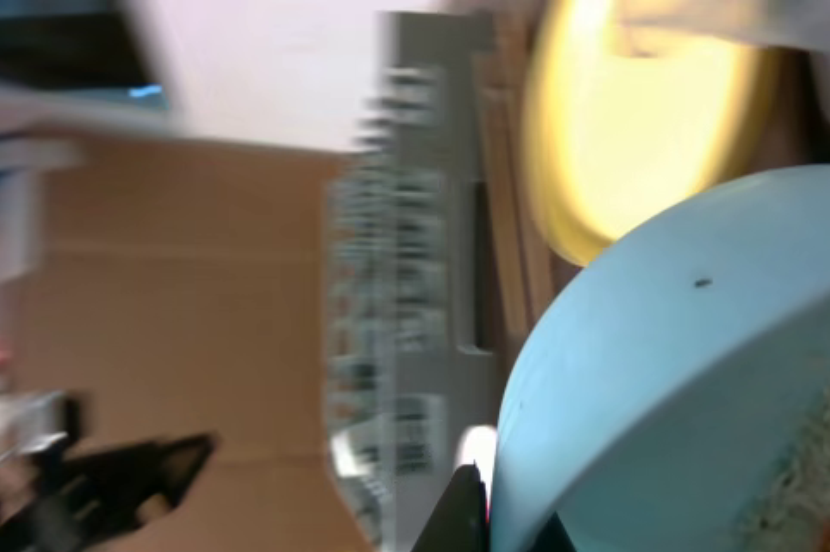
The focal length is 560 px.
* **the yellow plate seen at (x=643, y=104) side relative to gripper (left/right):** Right.
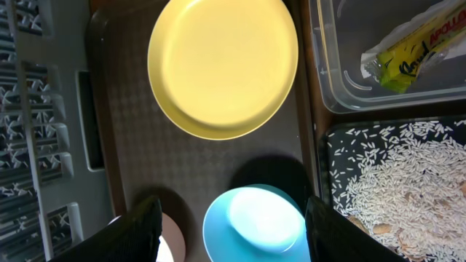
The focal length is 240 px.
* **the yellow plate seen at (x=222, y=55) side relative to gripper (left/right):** Left.
